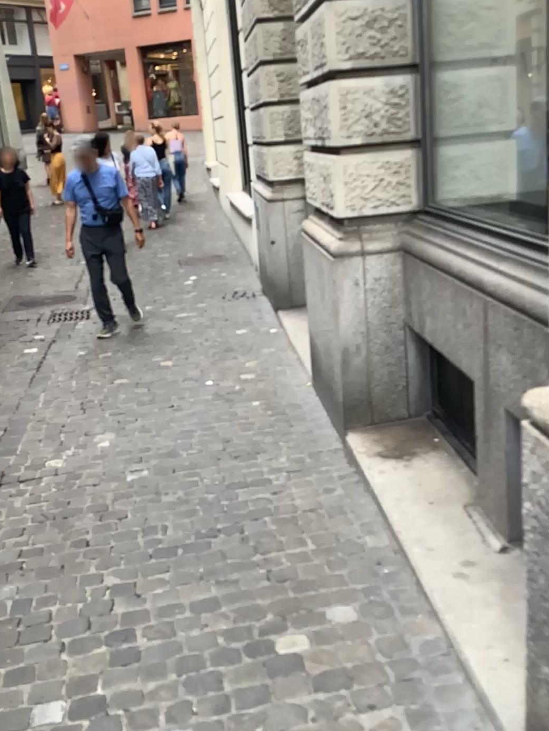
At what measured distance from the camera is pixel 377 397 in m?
3.91

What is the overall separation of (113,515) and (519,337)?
5.98 feet

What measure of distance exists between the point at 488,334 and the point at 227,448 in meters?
1.68

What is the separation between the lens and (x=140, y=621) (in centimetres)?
263

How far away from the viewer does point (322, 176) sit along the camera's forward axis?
3.80 metres

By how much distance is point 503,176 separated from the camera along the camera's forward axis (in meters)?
3.81

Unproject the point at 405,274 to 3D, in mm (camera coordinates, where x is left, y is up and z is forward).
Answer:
(-593, 411, 3729)

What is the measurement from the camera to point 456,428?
3582 millimetres

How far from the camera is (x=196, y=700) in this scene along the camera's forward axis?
2.24 meters

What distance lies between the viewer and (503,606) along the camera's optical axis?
7.97 ft

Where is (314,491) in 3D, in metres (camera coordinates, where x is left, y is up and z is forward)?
(-0.17, -0.52, 3.46)

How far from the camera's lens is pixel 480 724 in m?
2.04

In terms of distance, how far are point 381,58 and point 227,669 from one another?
252cm

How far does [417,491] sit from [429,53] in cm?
189

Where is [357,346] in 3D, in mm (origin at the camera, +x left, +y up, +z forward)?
(-384, 90, 3804)

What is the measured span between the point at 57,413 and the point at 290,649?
2826mm

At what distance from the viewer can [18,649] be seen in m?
2.55

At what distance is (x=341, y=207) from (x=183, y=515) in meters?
1.54
